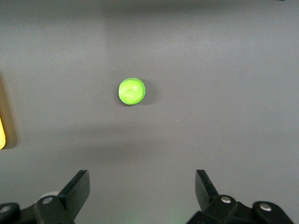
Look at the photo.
width of the apple seen at 131,91? Tell me briefly. 7.5 centimeters
How far into the scene is the apple seen at 131,91, counting from the camera? Tell me briefly. Estimated at 48.1 centimeters.
